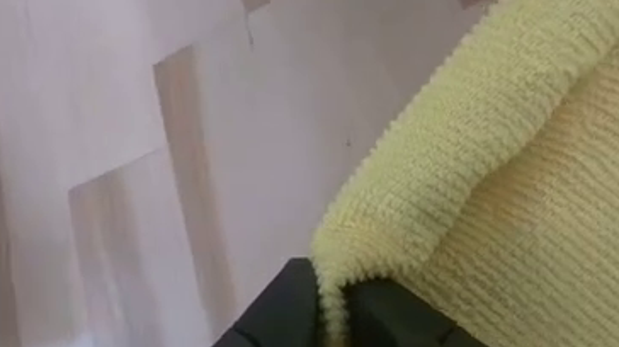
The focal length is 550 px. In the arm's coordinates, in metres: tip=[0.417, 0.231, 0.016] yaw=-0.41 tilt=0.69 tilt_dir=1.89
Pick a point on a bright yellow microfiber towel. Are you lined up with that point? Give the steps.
Bright yellow microfiber towel: pixel (575, 198)
Going straight down, the gripper lands at: (321, 276)
Offset right in the picture ≈ 0.045 m
Offset up in the picture ≈ 0.015 m
Picture right, in the arm's axes = (cos(yaw), sin(yaw)) = (cos(-0.41), sin(-0.41)) = (0.917, -0.399)
Picture up, in the arm's axes = (-sin(yaw), cos(yaw)) = (0.399, 0.917)
Move = offset right × picture right + offset up × picture up = 0.045 × (0.917, -0.399) + 0.015 × (0.399, 0.917) = (0.047, -0.004) m
New position = tip + move = (0.417, 0.231) + (0.047, -0.004) = (0.464, 0.227) m
Length of the move = √(0.047² + (-0.004)²) = 0.047 m
Lined up (within 0.02 m)? 0.047 ≥ 0.02, so no
